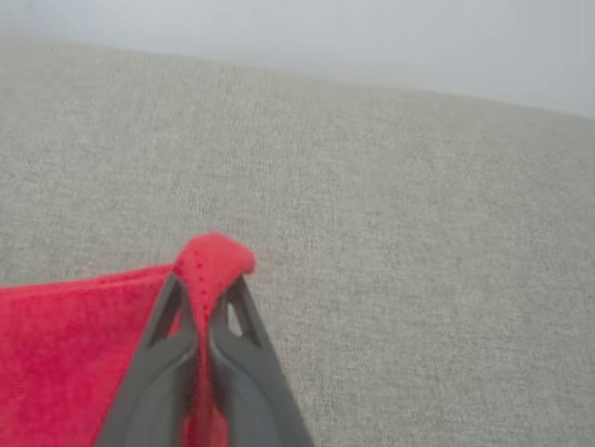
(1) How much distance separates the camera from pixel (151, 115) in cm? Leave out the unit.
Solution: 22.2
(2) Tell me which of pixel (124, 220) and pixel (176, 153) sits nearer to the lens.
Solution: pixel (124, 220)
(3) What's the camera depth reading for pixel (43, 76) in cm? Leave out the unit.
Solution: 21.5
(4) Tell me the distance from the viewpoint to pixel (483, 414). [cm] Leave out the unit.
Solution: 20.3
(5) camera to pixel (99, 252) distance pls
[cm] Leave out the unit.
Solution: 17.1
